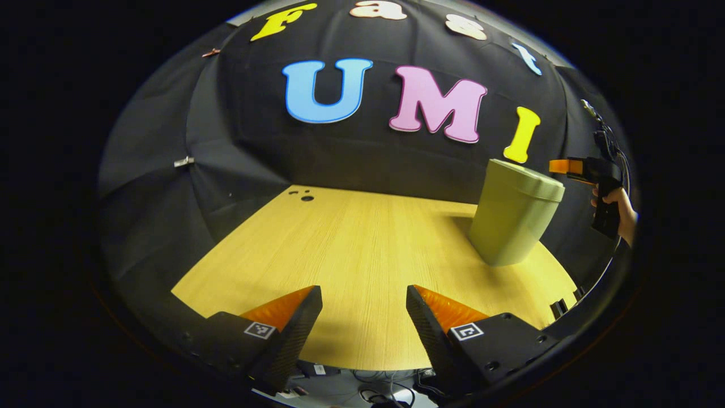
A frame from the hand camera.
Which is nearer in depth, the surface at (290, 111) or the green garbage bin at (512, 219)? It looks like the green garbage bin at (512, 219) is nearer.
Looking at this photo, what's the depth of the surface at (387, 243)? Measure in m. 0.500 m from the camera.
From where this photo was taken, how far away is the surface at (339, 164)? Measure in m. It's 0.709 m away.
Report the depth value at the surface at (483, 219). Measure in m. Somewhere near 0.442 m.
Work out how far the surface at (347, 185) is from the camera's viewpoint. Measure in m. Close to 0.772 m.
